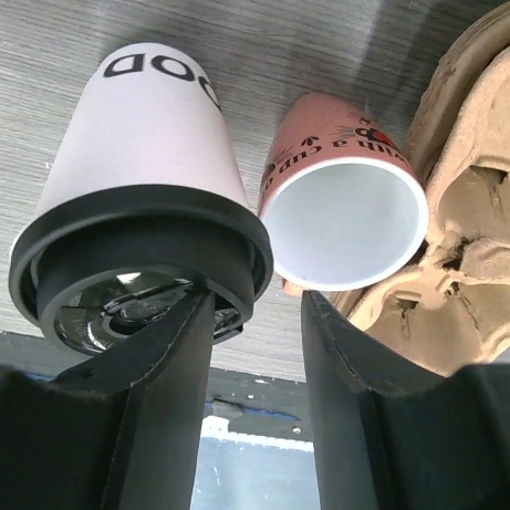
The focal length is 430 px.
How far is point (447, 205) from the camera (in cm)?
20.4
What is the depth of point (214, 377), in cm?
40.1
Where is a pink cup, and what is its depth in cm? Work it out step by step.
Location: (351, 220)
Edge pixels: (310, 95), (364, 285)
Size in the image = √((364 − 310)² + (285 − 95)²) = 198 px
Real size ≈ 9.8 cm
Depth = focal length × real size / size in the image = 430 × 9.8 / 198 = 21.3 cm
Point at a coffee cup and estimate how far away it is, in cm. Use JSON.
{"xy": [157, 126], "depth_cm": 15.1}
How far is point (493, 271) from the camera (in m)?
0.200
